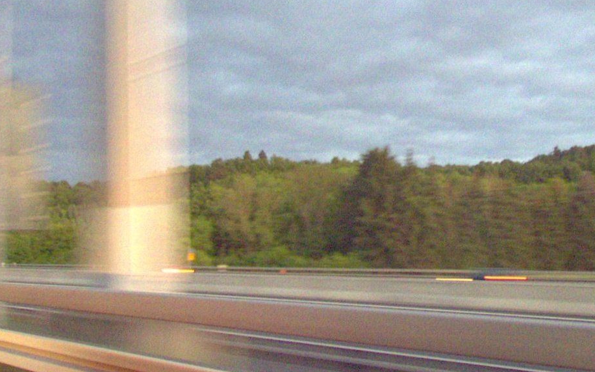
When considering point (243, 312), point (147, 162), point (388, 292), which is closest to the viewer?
point (147, 162)

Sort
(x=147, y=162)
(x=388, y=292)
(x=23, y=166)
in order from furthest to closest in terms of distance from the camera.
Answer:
(x=388, y=292)
(x=23, y=166)
(x=147, y=162)

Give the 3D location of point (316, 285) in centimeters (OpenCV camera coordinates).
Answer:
(78, 382, 2532)

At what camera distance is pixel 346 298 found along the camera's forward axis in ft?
78.5

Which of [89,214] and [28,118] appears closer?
[89,214]

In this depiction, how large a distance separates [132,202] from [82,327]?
5.07 meters

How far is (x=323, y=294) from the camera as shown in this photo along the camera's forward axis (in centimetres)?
2489

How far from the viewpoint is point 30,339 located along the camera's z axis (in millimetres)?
12504

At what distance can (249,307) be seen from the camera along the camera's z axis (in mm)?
8446

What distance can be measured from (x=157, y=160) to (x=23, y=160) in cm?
484

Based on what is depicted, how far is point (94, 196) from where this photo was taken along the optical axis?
8.18 m

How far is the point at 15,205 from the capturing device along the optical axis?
11477 millimetres

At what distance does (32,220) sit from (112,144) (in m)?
4.54

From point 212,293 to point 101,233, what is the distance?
73.1ft

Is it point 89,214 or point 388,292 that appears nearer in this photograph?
point 89,214

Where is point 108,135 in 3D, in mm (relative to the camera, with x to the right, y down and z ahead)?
(-2237, -568, 8015)

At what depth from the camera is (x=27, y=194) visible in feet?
38.2

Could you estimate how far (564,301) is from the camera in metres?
18.0

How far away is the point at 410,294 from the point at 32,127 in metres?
14.0

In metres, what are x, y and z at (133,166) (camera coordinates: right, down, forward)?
(-1.86, -0.20, 7.63)

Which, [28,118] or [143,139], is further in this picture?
[28,118]

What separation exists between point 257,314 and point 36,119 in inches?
237

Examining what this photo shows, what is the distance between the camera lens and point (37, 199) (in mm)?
11813
